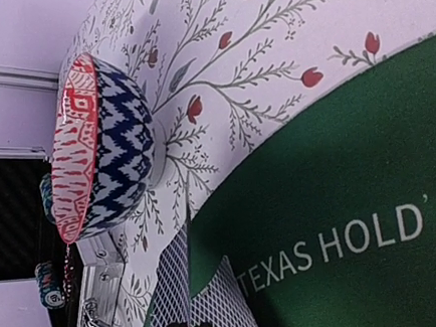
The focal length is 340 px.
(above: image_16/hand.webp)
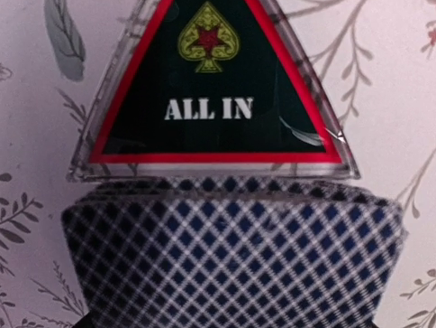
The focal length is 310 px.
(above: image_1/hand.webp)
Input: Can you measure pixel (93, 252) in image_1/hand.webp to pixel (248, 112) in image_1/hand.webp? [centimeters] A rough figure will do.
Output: 4 centimeters
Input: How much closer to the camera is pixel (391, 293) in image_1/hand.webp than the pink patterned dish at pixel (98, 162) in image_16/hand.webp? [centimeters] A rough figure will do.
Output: 6 centimeters
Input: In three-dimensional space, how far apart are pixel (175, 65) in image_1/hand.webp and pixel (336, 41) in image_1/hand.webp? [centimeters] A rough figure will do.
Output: 4 centimeters
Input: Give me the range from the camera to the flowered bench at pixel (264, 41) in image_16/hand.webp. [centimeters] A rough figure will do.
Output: 14 centimeters
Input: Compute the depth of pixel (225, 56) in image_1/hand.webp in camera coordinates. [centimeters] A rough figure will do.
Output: 6 centimeters
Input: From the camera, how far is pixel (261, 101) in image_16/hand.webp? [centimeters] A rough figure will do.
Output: 14 centimeters
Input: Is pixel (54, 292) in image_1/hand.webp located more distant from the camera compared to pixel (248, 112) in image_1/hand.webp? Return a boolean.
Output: true
